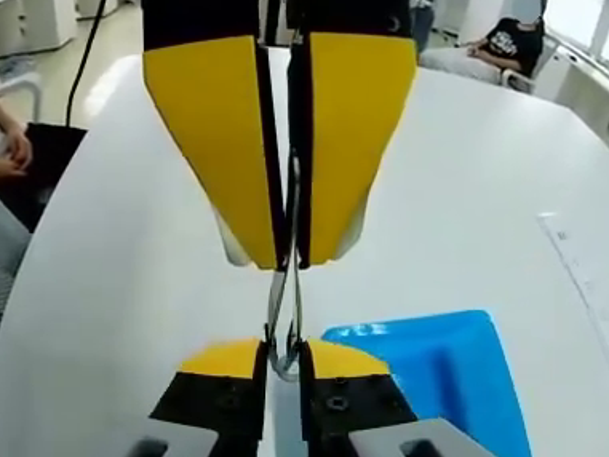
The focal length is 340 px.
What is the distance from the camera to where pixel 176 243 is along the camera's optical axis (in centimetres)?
26.6

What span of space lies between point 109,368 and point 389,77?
232 mm

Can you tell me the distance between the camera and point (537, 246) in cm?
33.5

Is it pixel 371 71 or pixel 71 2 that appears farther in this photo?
pixel 71 2

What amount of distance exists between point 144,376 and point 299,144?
0.201m

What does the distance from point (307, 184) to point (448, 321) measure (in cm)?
18.1

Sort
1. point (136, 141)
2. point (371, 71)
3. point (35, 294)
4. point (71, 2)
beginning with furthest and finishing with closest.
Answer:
1. point (71, 2)
2. point (136, 141)
3. point (35, 294)
4. point (371, 71)

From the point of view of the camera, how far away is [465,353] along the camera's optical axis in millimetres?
214

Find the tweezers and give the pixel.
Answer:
[285, 293]

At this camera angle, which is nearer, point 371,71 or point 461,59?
point 371,71

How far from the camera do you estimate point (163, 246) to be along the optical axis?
262 millimetres

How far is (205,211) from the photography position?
0.969 feet

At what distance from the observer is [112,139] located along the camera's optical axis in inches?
13.41

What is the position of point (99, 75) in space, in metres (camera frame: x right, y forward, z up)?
(-1.444, 1.889, 1.043)

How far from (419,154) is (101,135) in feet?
1.314

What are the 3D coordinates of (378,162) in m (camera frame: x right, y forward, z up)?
(0.014, 0.063, 0.013)

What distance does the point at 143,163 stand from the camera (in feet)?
1.059

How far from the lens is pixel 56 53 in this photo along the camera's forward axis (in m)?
2.121
